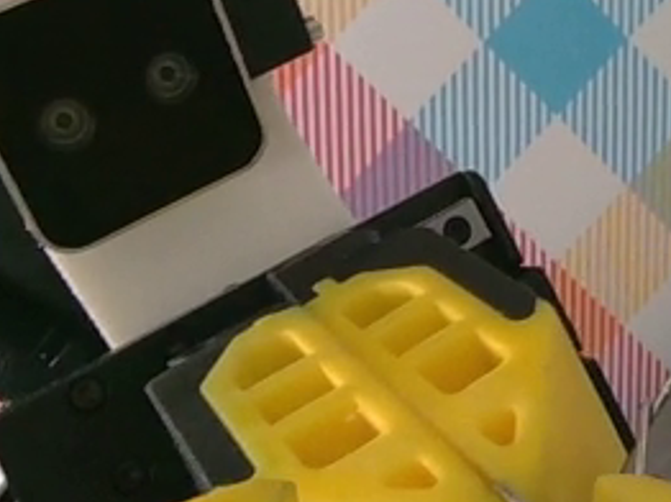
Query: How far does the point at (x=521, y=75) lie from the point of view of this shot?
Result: 31.2 inches from the camera.
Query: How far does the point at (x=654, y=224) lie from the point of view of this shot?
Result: 33.0 inches from the camera.
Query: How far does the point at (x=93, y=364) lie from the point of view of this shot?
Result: 6.8 inches from the camera.
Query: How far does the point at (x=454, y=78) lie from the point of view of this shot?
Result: 31.0 inches from the camera.
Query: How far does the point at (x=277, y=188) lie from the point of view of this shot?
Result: 7.3 inches from the camera.
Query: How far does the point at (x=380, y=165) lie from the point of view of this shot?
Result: 31.3 inches from the camera.
